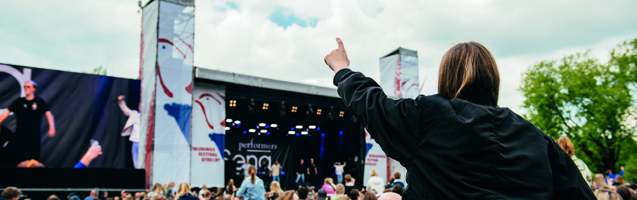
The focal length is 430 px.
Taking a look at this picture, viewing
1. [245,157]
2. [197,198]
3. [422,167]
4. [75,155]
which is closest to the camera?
[422,167]

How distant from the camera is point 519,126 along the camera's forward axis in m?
1.18

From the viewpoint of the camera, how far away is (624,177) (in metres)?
45.3

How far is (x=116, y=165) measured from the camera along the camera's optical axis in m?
12.8

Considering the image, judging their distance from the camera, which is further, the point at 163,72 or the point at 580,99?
the point at 580,99

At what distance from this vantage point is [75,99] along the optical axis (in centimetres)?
1269

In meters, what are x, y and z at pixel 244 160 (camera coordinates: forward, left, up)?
(20.95, 3.55, -2.94)

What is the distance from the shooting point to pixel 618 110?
80.8 ft

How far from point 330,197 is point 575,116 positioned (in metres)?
24.4

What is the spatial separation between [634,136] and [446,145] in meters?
30.2

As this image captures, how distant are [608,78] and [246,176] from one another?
22092 mm

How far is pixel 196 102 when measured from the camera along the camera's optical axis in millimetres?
14922

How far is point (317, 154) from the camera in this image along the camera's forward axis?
23938 millimetres

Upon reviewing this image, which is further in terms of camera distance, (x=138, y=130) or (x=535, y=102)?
(x=535, y=102)

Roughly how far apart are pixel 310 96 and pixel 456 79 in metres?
17.1

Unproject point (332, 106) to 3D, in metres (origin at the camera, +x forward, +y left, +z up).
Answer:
(19.16, -0.62, -0.29)

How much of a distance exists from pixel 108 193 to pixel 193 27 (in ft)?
18.4

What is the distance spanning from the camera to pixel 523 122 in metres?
1.21

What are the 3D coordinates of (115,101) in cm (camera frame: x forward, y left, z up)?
(1320, 617, -5)

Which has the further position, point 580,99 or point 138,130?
point 580,99

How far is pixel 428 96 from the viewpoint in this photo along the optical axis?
1.21 m

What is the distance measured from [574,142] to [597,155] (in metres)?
1.89

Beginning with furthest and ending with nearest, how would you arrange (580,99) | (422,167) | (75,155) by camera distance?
1. (580,99)
2. (75,155)
3. (422,167)
